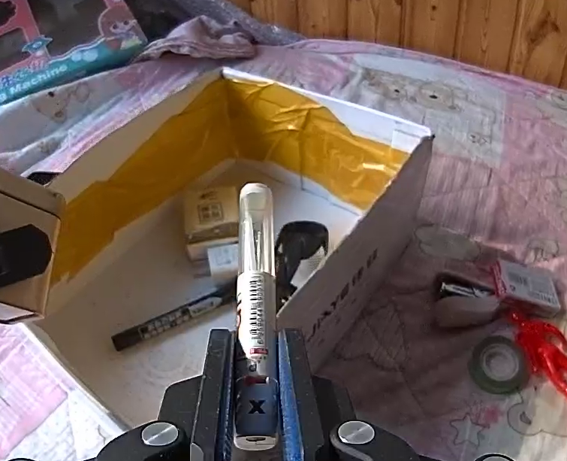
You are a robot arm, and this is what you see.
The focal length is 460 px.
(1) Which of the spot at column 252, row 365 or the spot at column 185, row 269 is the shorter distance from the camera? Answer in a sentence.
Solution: Between the spot at column 252, row 365 and the spot at column 185, row 269, the one that comes first in depth is the spot at column 252, row 365.
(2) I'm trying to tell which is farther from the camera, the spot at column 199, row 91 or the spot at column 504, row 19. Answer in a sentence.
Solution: In this photo, of the spot at column 199, row 91 and the spot at column 504, row 19, the more distant one is the spot at column 504, row 19.
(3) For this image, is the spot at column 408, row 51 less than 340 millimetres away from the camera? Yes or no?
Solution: no
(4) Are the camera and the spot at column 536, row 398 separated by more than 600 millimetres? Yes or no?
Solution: no
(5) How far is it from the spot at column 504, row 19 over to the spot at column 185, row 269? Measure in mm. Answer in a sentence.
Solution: The distance of the spot at column 504, row 19 from the spot at column 185, row 269 is about 588 millimetres.
